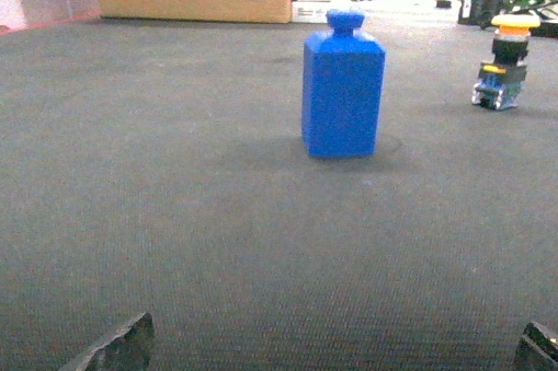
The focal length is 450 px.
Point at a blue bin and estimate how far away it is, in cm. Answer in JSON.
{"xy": [344, 58], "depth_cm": 27.1}
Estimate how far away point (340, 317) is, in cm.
17.9
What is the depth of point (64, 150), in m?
0.31
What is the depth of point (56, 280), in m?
0.20
